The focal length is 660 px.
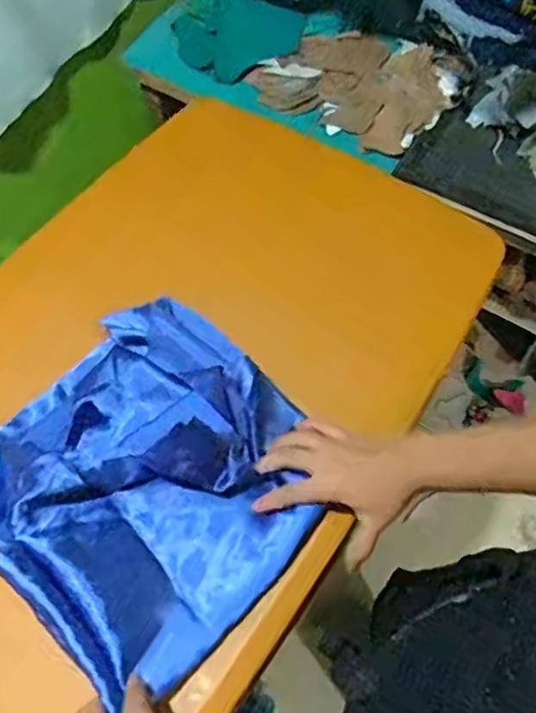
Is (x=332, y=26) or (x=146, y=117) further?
(x=146, y=117)

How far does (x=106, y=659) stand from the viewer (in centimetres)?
53.6

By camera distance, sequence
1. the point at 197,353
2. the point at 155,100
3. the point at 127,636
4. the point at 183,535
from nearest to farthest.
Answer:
the point at 127,636 < the point at 183,535 < the point at 197,353 < the point at 155,100

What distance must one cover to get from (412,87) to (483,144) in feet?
0.47

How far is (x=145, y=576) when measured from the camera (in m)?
0.59

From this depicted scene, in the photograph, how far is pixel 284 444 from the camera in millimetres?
613

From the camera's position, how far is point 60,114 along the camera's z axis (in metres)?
1.11

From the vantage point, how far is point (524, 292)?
1.07m

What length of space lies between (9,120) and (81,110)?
0.15 meters

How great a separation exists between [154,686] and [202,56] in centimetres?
92.5

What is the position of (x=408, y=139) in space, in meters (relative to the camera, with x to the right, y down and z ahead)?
(0.210, -0.325, 0.945)

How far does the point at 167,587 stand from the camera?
1.909 feet

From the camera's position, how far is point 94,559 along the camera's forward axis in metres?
0.59

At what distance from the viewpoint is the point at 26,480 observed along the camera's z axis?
59.0cm

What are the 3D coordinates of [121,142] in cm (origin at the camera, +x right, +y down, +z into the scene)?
(-27.6, -40.5, 120.9)

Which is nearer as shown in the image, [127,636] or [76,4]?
[127,636]

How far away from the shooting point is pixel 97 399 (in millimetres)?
654

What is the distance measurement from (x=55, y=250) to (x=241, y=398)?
33.0 centimetres

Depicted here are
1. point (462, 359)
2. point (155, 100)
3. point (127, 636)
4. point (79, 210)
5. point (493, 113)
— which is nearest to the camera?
point (127, 636)

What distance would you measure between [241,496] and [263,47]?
0.76m

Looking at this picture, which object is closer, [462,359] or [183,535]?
[183,535]

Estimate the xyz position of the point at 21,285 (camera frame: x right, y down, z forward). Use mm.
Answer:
(-303, -89, 810)

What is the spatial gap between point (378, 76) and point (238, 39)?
0.809ft
